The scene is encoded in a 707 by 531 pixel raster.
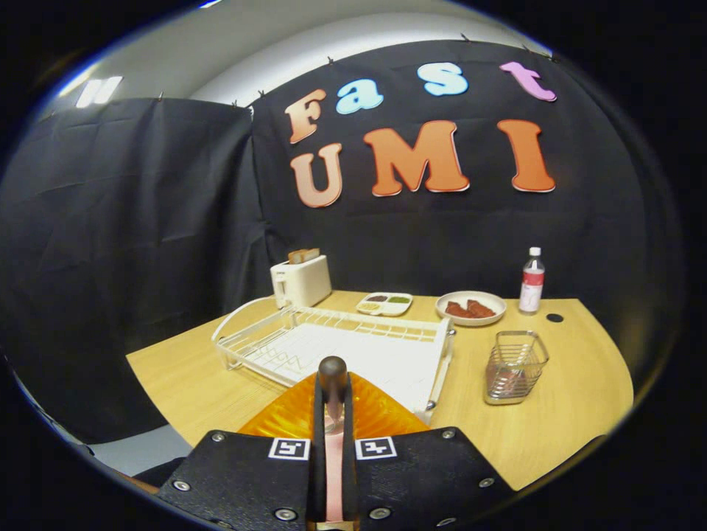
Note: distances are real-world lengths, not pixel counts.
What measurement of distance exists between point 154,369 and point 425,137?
3.592 ft

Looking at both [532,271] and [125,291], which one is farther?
[125,291]

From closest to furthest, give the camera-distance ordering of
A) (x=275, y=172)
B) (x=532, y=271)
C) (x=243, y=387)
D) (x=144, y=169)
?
(x=243, y=387), (x=532, y=271), (x=144, y=169), (x=275, y=172)

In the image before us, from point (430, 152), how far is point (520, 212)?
36.6 centimetres

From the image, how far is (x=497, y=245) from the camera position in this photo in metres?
0.67

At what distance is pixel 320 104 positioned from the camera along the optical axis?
0.84 m

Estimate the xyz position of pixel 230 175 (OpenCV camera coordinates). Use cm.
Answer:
(-59.6, -52.4, 100.5)

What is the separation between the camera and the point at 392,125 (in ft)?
2.40

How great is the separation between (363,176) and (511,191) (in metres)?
0.53

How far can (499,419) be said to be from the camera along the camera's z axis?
21.5 centimetres

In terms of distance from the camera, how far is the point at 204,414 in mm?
256

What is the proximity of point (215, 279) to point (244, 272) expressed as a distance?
154 millimetres

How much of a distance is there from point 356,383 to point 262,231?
1.15 meters

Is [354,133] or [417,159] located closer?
[417,159]

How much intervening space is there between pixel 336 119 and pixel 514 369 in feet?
3.50

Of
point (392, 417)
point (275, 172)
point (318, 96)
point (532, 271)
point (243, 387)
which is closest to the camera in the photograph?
point (392, 417)

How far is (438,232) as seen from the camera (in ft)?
2.49

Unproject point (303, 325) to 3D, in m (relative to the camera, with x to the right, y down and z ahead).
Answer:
(-0.119, 0.167, 0.559)

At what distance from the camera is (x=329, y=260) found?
102.2 cm

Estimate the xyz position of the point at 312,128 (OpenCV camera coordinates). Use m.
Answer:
(-0.163, -0.699, 0.899)

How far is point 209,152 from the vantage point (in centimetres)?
90.8

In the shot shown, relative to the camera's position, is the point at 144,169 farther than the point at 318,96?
No

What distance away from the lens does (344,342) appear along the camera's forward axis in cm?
47.3
